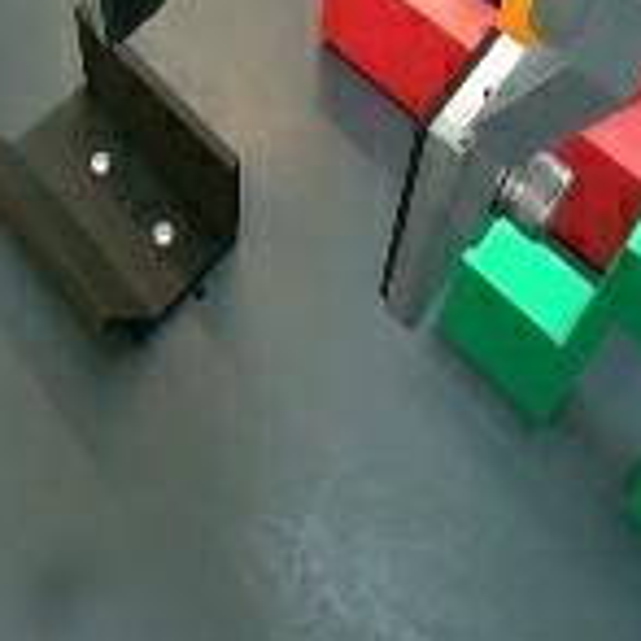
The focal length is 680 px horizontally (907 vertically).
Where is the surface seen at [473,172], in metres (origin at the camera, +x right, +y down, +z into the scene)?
(0.025, -0.019, 0.117)

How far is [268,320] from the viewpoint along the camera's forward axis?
339mm

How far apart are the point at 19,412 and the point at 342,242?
174 mm

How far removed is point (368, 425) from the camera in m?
0.325

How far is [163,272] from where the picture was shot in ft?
1.100

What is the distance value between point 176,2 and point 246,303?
177 millimetres

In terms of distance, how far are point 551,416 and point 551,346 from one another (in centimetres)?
4.4

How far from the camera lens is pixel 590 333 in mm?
286

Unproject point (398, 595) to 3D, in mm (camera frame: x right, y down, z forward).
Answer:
(32, 86, 296)

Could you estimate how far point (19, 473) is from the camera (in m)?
0.293

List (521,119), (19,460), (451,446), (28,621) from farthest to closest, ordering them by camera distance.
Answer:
(451,446)
(19,460)
(28,621)
(521,119)

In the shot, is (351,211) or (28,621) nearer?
(28,621)

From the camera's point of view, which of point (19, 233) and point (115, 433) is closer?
point (115, 433)

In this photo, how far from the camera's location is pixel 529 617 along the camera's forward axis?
0.301 metres

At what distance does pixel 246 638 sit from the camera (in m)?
0.281

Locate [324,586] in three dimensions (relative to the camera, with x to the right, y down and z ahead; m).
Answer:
(0.001, 0.083, 0.293)

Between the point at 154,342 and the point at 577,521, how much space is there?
20.1 cm

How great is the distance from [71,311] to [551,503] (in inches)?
9.19

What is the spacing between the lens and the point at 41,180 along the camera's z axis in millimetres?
345

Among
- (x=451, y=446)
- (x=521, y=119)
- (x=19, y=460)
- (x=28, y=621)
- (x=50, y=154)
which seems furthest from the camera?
(x=50, y=154)

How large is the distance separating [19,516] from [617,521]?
262 mm

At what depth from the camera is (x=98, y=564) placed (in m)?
0.283

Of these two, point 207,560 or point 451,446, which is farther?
point 451,446
